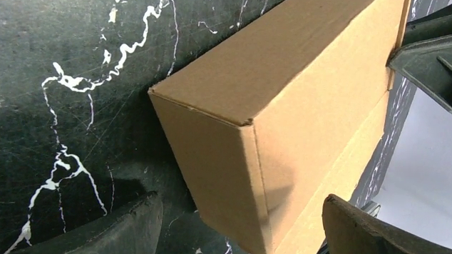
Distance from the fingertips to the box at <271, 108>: six centimetres.
